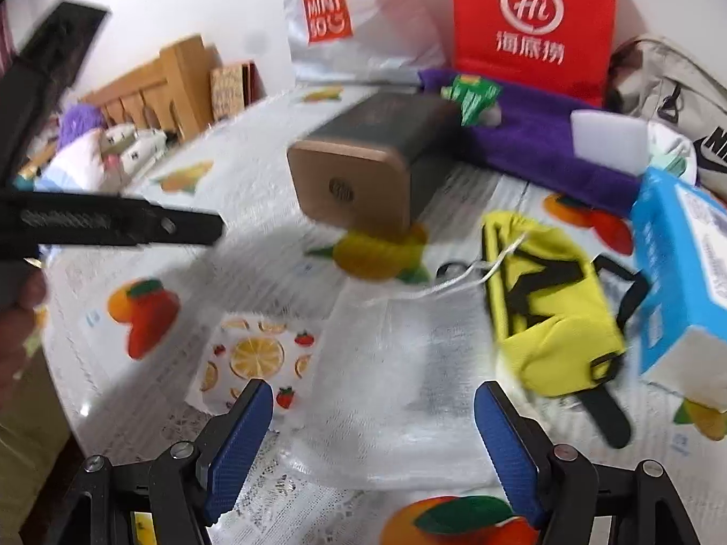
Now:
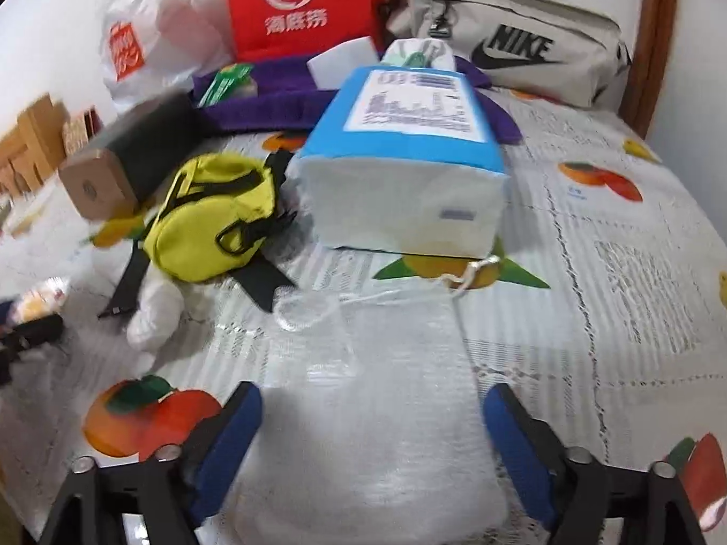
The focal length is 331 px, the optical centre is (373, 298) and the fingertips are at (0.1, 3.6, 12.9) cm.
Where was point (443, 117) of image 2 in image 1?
out of view
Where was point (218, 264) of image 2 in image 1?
[575, 386]
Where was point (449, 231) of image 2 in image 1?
[719, 393]
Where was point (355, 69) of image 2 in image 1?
[657, 172]
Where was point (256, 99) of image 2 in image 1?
[534, 146]
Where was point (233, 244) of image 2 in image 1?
[598, 372]
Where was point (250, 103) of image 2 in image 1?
[533, 150]
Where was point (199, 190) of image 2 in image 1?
[536, 270]
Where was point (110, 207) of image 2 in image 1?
[358, 218]
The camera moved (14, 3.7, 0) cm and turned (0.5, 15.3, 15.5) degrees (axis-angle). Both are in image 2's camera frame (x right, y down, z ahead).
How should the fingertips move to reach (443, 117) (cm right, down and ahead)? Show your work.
Same point in image 1: out of view, so can't triangulate
Depth ≈ 14.5 cm
Right of the camera ≈ 3.5 cm
Down from the camera ≈ -9.1 cm
From the fingertips = (right, down, depth) - fingertips = (3.5, -9.1, 14.5) - (0.1, 3.6, 12.9) = (3.4, -12.7, 1.6) cm
Between the fingers? no
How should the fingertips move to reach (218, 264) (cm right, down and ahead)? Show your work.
Same point in image 1: (575, 386)
Lens distortion: too large to triangulate
Depth ≈ 14.9 cm
Right of the camera ≈ -7.6 cm
Down from the camera ≈ -1.7 cm
From the fingertips = (right, down, depth) - fingertips = (-7.6, -1.7, 14.9) - (0.1, 3.6, 12.9) = (-7.7, -5.3, 2.0) cm
Between the fingers? no
